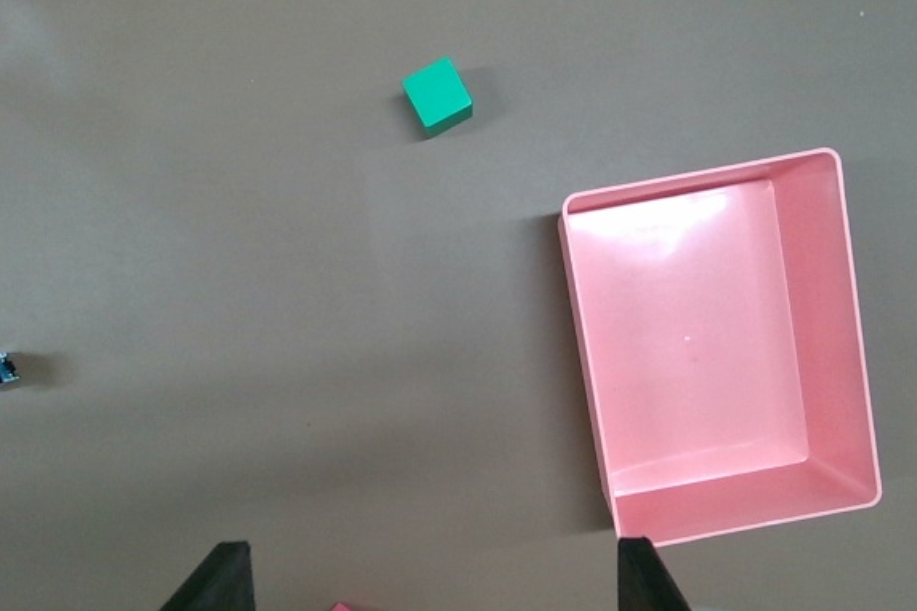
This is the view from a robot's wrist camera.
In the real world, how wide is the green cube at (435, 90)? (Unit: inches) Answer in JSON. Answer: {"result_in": 1.9}
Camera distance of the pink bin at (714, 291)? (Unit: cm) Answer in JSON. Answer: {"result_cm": 62.6}
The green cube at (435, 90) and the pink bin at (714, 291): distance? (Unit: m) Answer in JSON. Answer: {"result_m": 0.337}
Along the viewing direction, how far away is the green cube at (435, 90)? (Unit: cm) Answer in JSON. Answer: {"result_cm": 56.3}
